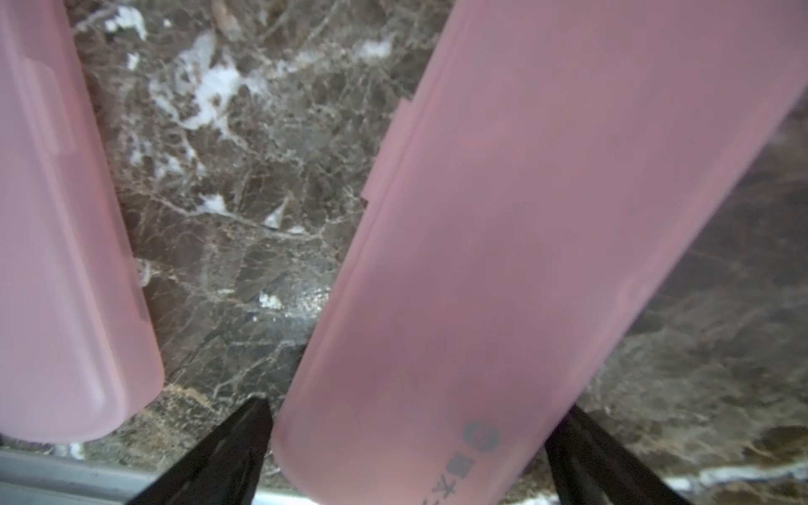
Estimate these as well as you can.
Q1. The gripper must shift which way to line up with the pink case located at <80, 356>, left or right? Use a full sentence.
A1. To reach the pink case located at <80, 356>, the hand has to go left.

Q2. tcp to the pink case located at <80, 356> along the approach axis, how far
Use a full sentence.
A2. Along the gripper's pointing direction, the pink case located at <80, 356> lies ahead of the fingertips by 10 millimetres.

